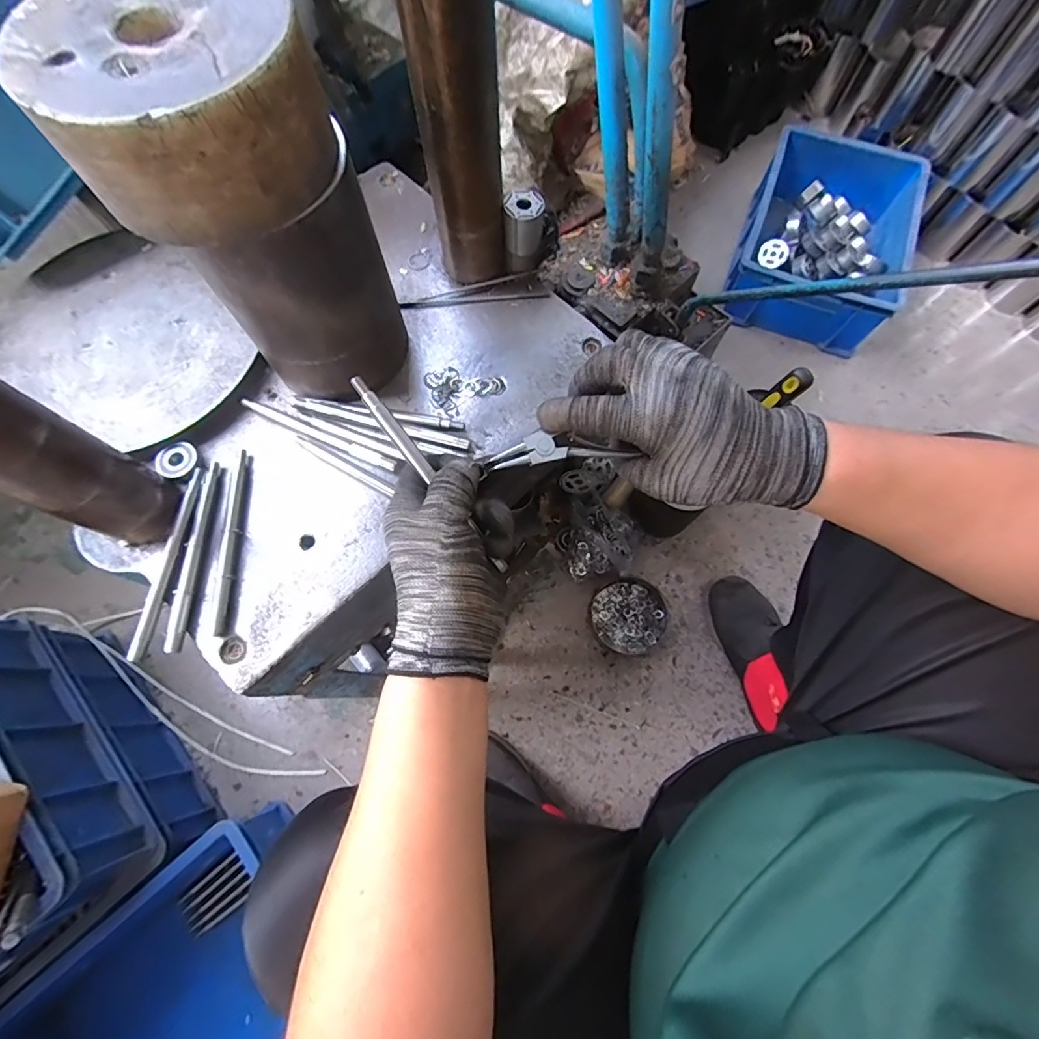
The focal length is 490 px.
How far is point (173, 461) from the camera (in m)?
0.440
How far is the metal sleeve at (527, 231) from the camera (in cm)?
49.1
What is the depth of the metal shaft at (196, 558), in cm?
41.8
